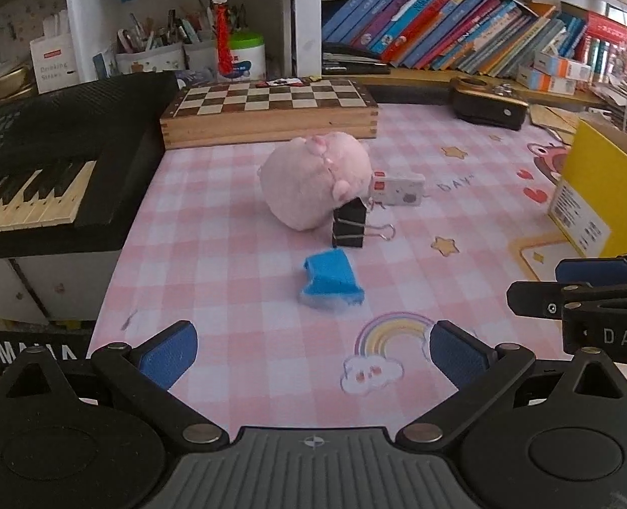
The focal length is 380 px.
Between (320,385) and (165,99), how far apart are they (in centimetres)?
47.0

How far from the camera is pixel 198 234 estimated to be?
0.339m

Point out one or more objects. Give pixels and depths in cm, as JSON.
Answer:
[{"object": "small white box", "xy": [399, 189], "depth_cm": 36.2}, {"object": "blue eraser-like block", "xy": [329, 279], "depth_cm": 26.6}, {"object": "open yellow box", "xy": [623, 198], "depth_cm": 24.9}, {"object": "wooden chessboard box", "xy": [270, 112], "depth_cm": 45.1}, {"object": "black Yamaha keyboard", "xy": [24, 173], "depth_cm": 40.4}, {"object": "pink plush pig", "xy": [314, 183], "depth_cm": 27.6}]

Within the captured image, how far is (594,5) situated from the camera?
667 mm

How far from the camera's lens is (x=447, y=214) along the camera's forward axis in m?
0.365

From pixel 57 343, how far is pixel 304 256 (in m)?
0.683

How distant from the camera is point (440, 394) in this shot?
8.76 inches

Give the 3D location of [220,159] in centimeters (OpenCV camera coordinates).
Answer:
(-11.6, -11.7, 44.7)

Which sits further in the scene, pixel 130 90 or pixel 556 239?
pixel 130 90

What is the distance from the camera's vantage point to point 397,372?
0.236m

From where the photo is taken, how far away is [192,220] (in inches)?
13.96

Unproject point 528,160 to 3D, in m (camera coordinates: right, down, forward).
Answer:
(0.309, -0.131, 0.465)

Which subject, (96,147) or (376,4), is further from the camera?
(376,4)

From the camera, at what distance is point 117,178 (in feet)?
1.241

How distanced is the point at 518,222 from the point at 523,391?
328mm

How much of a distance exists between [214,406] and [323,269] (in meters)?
0.123

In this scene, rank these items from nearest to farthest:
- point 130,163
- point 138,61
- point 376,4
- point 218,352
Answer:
1. point 218,352
2. point 130,163
3. point 376,4
4. point 138,61

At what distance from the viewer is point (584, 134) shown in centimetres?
28.9
